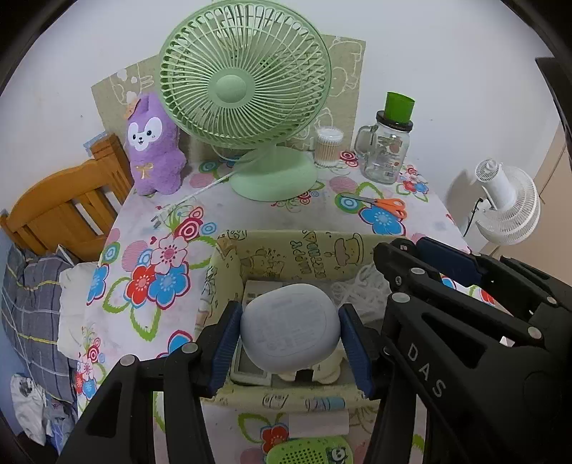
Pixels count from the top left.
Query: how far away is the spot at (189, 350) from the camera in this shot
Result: 2.9 inches
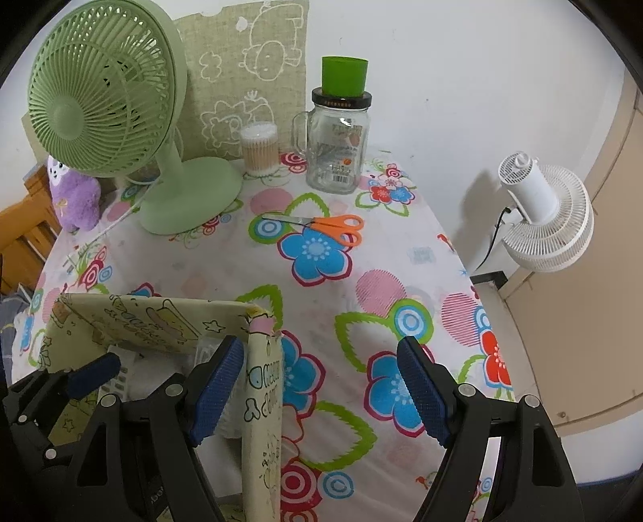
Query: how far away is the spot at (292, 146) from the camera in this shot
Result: 15.6 inches
